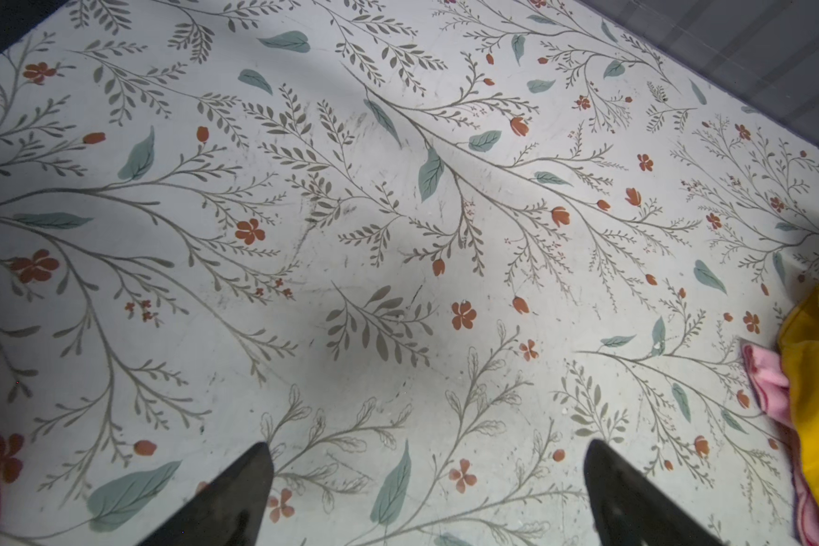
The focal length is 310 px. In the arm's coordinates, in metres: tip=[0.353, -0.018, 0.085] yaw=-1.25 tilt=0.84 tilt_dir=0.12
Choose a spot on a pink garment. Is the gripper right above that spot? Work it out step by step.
Pink garment: pixel (767, 377)
Where the gripper would land: (392, 439)
Error right in the picture ≈ 0.262 m
Error up in the picture ≈ 0.031 m
Picture right, in the arm's axes = (cos(yaw), sin(yaw)) = (cos(-1.25), sin(-1.25)) = (0.315, -0.949)
Picture up, in the arm's axes = (-sin(yaw), cos(yaw)) = (0.949, 0.315)
Move = error right * picture right + error up * picture up = 0.262 * (0.315, -0.949) + 0.031 * (0.949, 0.315) = (0.112, -0.239) m
New position = tip + move = (0.353, -0.018) + (0.112, -0.239) = (0.465, -0.257) m
Length of the move = sqrt(0.112^2 + (-0.239)^2) = 0.264 m
Lined up (within 0.02 m)? 0.264 >= 0.02, so no
